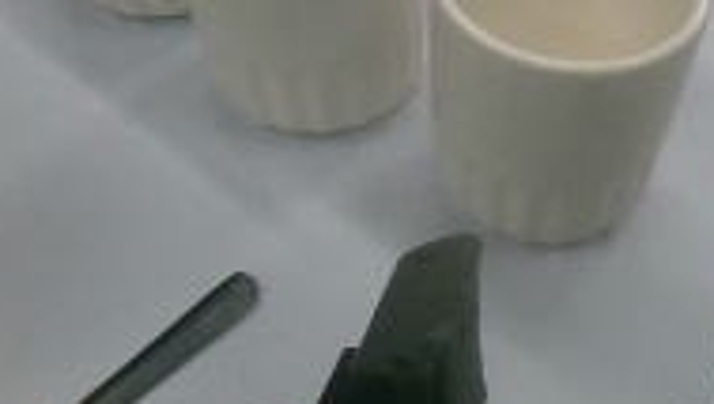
range to the point at (391, 364): 0.07 metres
range to the point at (262, 183): 0.23 metres
range to the point at (398, 179): 0.23 metres
range to the point at (428, 398): 0.07 metres
range to the point at (54, 239): 0.23 metres
range to the point at (459, 54): 0.17 metres
the point at (681, 149) depth estimate: 0.23 metres
